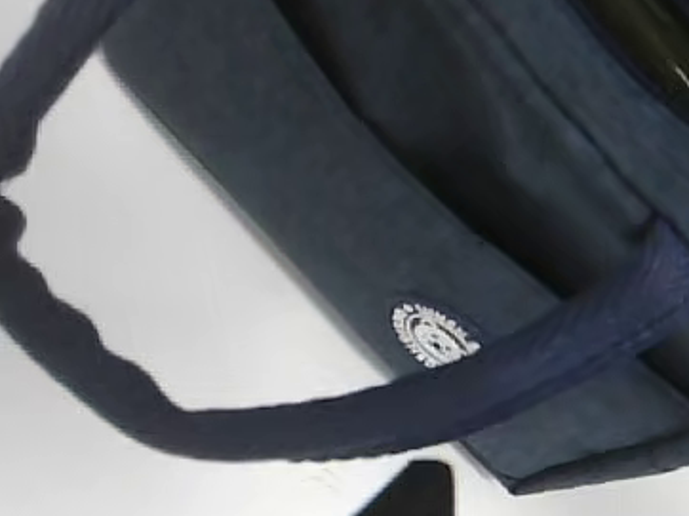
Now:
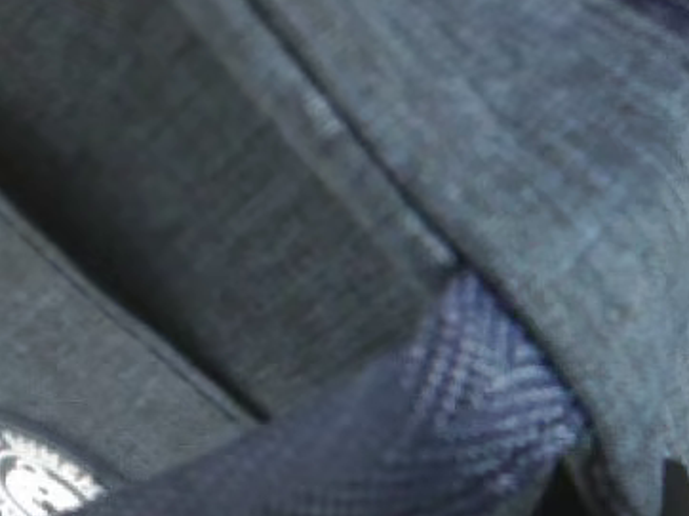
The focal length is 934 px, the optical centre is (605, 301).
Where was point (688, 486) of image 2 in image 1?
on the gripper
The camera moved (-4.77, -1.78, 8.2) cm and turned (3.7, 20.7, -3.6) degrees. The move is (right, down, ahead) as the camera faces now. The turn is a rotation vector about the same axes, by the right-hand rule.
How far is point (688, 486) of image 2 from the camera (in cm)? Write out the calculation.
In image 1: it moves with the camera, so can't triangulate
Estimated depth: about 11.2 cm
